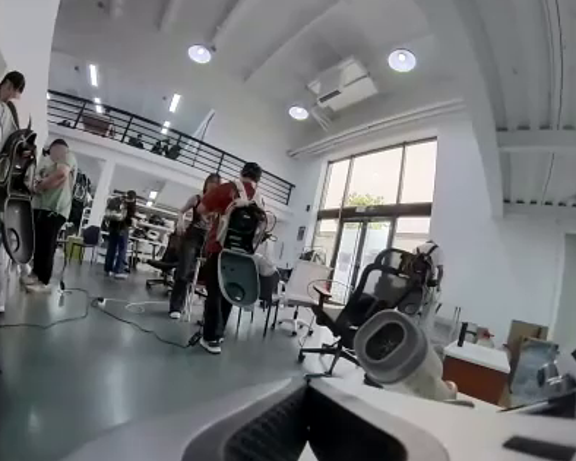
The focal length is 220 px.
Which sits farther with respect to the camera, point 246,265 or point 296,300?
point 296,300

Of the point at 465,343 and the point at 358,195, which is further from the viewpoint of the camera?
the point at 358,195

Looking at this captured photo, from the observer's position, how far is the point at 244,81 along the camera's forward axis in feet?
19.555

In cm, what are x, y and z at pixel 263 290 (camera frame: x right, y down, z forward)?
(-24.1, 57.8, 207.4)

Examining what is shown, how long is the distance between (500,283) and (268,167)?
6.700 metres

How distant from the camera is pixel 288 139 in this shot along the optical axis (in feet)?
24.225

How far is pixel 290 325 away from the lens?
2.777 meters

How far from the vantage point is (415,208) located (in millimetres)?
4568

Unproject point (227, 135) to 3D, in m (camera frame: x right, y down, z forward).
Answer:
(-1.765, -2.795, 6.297)

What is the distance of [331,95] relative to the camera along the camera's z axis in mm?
4700

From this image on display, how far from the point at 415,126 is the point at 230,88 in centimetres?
505.0

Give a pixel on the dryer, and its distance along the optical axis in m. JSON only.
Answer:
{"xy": [404, 350], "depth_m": 0.169}

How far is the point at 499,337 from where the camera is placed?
90.36 inches

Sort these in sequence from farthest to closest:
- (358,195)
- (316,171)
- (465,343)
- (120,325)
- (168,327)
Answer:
(316,171) → (358,195) → (168,327) → (120,325) → (465,343)

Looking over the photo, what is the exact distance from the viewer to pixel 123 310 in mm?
1884

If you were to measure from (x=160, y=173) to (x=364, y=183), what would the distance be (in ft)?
17.364

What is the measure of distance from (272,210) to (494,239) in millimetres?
5882

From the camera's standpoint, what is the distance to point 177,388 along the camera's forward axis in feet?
3.137
